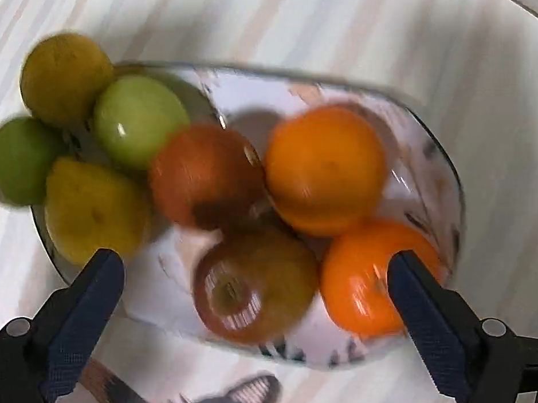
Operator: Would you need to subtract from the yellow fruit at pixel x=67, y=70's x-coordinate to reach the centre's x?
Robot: no
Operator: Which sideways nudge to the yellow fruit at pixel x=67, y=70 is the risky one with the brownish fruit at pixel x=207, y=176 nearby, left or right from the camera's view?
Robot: right
